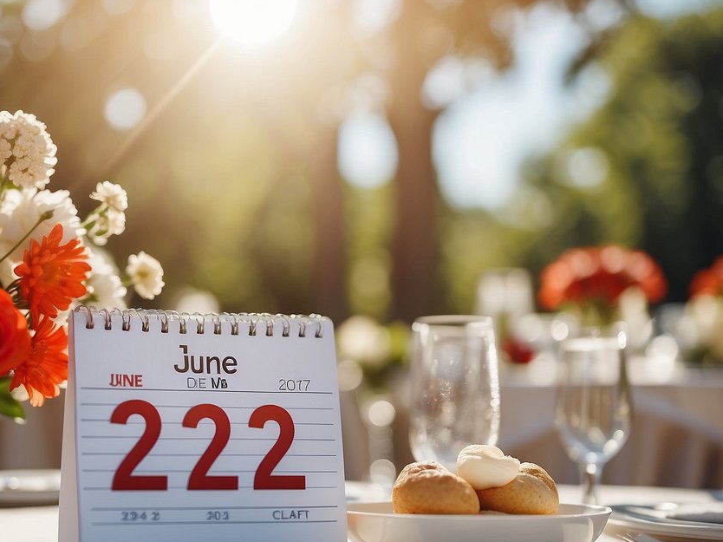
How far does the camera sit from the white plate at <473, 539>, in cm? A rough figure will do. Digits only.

88

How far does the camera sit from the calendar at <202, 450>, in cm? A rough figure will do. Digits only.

92

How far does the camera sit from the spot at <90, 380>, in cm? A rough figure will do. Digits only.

91

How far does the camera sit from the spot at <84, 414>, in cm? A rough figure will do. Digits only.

90

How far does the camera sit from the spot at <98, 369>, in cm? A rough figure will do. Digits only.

92

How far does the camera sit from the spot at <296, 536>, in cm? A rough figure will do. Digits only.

92

